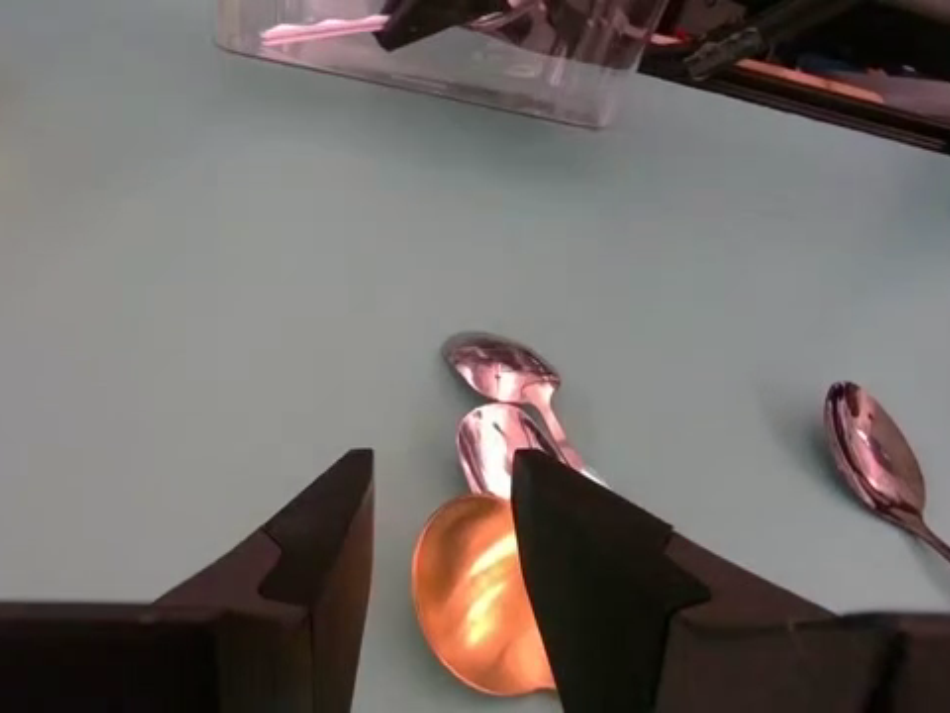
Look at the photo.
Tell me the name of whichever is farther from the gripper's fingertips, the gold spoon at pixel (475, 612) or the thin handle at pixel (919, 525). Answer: thin handle
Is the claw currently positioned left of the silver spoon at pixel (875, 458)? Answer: yes
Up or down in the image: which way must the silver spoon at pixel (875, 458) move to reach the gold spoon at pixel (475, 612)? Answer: down
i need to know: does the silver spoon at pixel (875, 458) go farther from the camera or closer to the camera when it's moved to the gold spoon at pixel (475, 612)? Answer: closer
